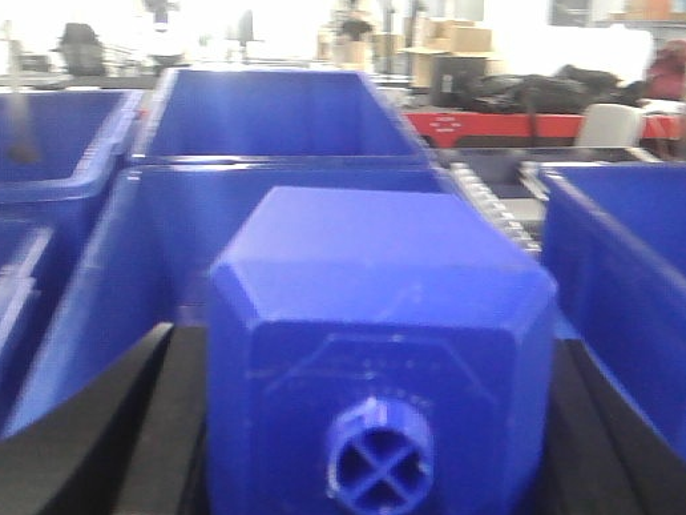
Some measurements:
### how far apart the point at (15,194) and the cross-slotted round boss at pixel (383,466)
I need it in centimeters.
approx. 55.4cm

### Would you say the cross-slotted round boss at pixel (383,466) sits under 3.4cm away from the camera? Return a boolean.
false

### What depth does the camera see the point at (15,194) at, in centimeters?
approx. 55.4cm

